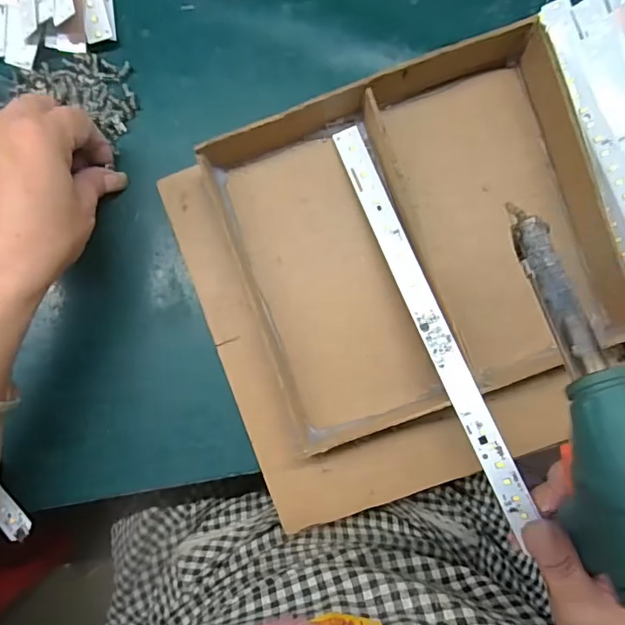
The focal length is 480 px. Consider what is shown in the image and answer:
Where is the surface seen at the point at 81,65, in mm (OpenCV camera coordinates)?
(-157, -163, 346)

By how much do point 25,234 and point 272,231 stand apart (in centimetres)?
14.8

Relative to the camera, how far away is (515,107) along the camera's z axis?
0.344 m

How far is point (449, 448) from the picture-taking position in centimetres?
31.1

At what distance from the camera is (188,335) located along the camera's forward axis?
1.080ft

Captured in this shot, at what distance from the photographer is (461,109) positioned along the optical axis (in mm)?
348

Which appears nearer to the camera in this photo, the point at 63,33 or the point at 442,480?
the point at 442,480

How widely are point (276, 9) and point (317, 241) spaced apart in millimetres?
155

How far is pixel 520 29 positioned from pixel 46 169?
0.944 ft

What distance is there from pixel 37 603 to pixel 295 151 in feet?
3.576

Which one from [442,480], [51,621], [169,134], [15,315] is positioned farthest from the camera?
[51,621]

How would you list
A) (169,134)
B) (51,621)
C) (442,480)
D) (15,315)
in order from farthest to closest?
1. (51,621)
2. (169,134)
3. (442,480)
4. (15,315)

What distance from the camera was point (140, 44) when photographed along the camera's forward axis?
0.353 m

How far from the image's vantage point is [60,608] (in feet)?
3.107

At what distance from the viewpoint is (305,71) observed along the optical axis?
1.151ft

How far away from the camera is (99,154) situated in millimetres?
328

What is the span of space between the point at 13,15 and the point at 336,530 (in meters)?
0.423

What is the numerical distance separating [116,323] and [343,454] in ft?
0.598

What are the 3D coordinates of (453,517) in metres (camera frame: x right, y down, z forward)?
(0.123, 0.183, 0.412)

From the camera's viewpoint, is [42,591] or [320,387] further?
[42,591]

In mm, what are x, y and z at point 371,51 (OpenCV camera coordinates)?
(37, -169, 350)

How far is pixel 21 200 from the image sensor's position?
0.251m

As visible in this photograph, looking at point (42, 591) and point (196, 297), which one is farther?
point (42, 591)
